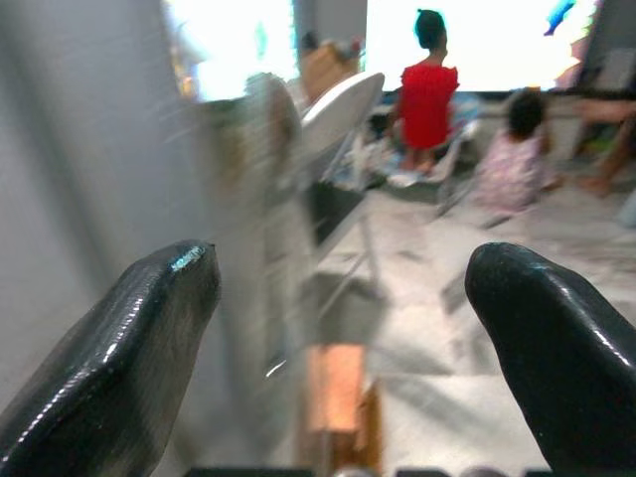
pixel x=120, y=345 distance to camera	2.4 inches
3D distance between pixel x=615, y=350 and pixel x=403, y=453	38.3 inches
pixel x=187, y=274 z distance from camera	3.2 inches
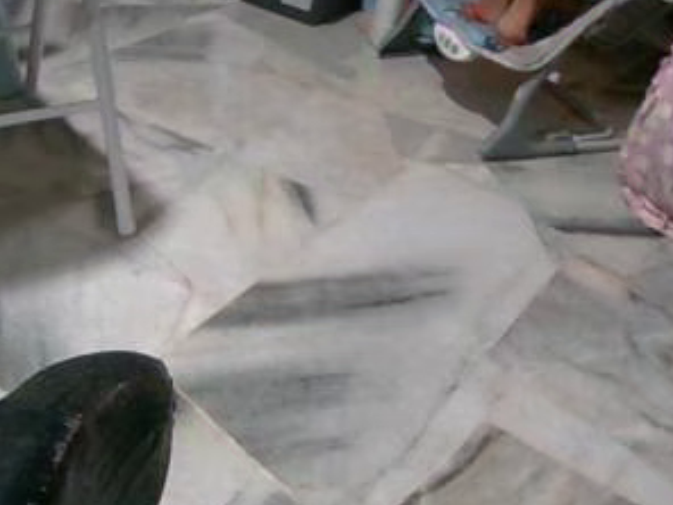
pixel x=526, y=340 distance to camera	48.0 inches
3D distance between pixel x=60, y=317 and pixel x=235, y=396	10.1 inches
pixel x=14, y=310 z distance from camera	46.0 inches
